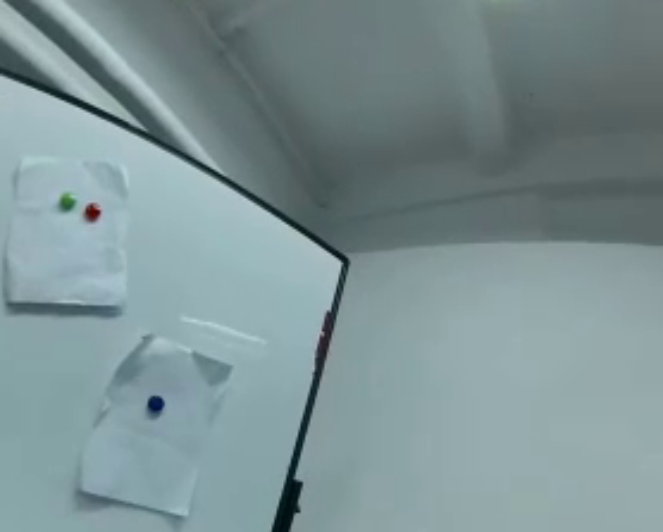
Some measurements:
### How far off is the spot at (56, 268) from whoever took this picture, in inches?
20.2 inches

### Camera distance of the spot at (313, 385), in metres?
0.772 metres

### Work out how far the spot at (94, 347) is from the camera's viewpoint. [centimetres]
50.8 centimetres

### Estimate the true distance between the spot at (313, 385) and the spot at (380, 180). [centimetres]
217.1 centimetres

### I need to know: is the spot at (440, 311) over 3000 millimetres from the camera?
no

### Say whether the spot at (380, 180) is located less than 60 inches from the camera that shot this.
no

